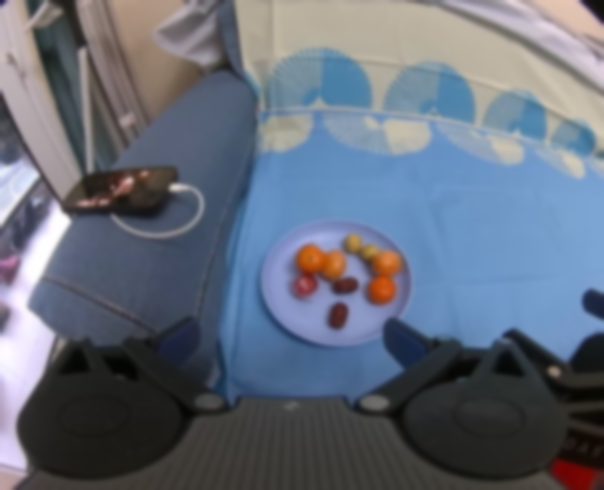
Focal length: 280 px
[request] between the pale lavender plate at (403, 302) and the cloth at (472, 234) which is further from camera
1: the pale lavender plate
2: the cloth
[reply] 2: the cloth
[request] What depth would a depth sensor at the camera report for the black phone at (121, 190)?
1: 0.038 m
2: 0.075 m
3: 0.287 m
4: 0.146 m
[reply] 3: 0.287 m
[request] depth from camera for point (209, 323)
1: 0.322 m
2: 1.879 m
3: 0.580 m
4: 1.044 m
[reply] 1: 0.322 m
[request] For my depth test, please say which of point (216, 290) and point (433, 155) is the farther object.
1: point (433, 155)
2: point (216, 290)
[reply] 1: point (433, 155)
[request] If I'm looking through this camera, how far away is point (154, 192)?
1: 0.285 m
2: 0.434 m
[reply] 1: 0.285 m
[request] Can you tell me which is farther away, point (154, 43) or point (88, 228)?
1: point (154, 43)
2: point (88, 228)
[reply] 1: point (154, 43)
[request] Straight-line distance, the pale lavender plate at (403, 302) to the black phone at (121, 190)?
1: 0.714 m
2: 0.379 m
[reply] 2: 0.379 m
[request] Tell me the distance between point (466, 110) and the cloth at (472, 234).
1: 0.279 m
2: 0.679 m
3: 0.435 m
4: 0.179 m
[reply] 3: 0.435 m
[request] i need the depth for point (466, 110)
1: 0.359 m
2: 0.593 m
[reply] 2: 0.593 m
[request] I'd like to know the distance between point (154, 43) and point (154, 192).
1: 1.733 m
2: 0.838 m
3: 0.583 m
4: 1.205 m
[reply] 2: 0.838 m
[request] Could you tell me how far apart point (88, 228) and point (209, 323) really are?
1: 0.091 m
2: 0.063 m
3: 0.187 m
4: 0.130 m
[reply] 3: 0.187 m
